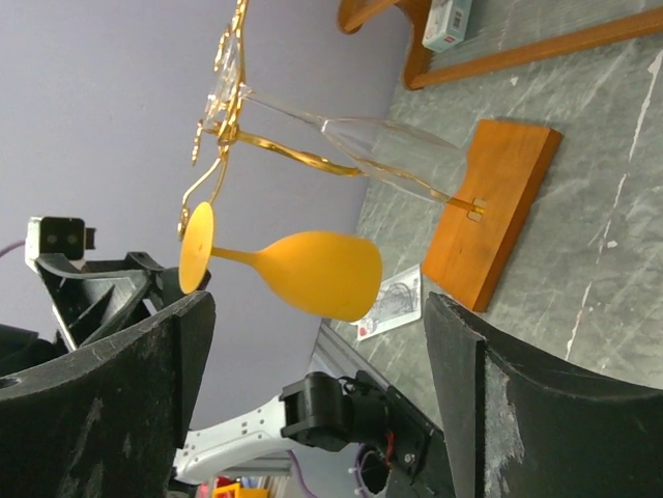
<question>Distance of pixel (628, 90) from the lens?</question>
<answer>0.407 m</answer>
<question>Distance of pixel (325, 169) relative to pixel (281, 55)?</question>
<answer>0.436 m</answer>
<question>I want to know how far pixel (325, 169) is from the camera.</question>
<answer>0.431 m</answer>
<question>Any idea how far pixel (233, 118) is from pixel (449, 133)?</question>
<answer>0.421 m</answer>
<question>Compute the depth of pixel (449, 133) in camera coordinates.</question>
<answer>0.652 m</answer>
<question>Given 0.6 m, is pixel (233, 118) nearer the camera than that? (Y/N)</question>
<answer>Y</answer>
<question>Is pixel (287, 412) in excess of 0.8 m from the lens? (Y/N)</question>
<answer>N</answer>
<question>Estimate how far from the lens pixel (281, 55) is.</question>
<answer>0.773 m</answer>
